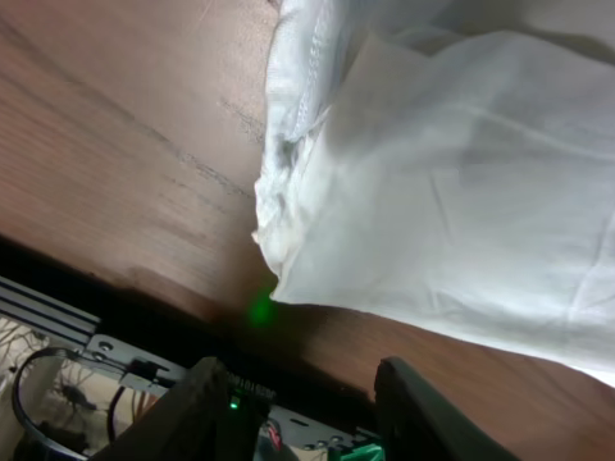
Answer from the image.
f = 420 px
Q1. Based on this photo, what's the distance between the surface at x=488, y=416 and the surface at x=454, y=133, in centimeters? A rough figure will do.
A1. 25cm or so.

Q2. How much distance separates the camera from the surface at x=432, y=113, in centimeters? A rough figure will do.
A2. About 14cm.

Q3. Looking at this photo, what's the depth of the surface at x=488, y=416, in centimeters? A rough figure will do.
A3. 31cm, roughly.

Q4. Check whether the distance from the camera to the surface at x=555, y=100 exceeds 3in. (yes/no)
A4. Yes.

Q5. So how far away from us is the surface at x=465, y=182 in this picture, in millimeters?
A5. It's 161mm away.

